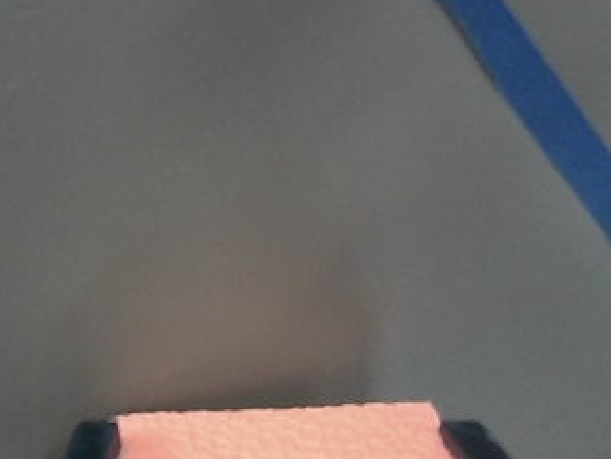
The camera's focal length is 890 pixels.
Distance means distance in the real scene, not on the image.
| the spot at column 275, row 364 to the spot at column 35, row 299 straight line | 46 mm |
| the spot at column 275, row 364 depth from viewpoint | 167 mm |
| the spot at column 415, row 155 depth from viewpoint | 165 mm |
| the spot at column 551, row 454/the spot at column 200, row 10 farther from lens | The spot at column 551, row 454 |
